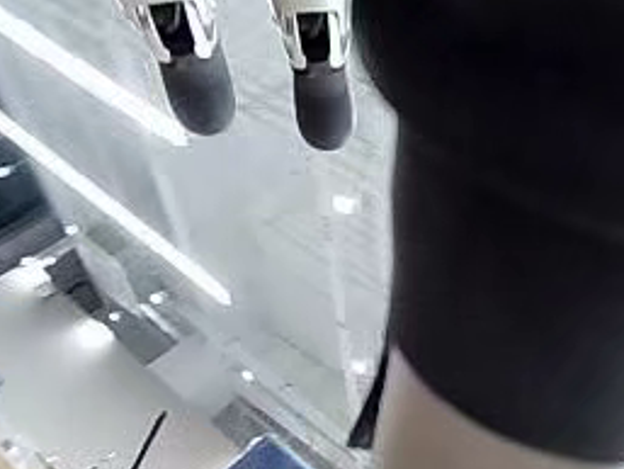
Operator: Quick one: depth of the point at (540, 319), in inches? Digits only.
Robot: 2.4
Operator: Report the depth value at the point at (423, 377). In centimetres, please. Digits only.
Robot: 7.2
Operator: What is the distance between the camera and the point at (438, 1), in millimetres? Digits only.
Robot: 58
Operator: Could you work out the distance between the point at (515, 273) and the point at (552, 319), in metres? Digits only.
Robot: 0.006
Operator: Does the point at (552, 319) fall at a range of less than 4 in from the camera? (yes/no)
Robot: Yes.
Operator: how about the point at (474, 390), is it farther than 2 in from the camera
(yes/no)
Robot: Yes.
